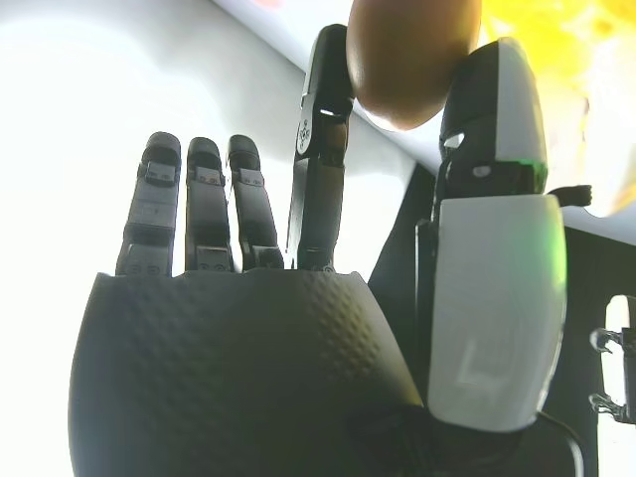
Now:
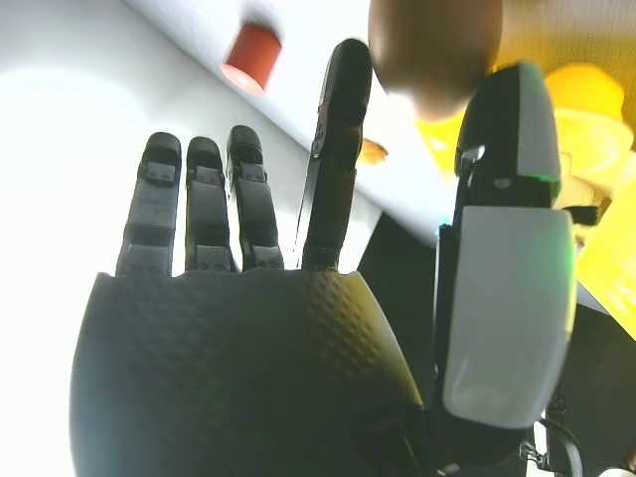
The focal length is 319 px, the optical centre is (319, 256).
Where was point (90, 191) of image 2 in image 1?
[107, 165]
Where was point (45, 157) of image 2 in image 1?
[56, 134]
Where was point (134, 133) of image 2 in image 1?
[143, 99]
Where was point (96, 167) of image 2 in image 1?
[109, 139]
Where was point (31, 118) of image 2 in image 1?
[36, 94]
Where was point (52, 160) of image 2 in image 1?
[63, 136]
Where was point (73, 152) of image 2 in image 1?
[83, 126]
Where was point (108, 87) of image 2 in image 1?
[110, 52]
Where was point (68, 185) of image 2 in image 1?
[83, 161]
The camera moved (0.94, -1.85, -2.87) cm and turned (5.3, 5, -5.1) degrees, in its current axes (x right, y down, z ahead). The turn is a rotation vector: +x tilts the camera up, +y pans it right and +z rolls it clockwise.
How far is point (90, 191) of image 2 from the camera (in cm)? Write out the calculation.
Match in image 1: (107, 165)
Lens distortion: too large to triangulate
Estimated depth ≈ 38.8 cm
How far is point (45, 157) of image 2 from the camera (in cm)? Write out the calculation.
Match in image 1: (56, 134)
Lens distortion: too large to triangulate
Estimated depth ≈ 35.5 cm
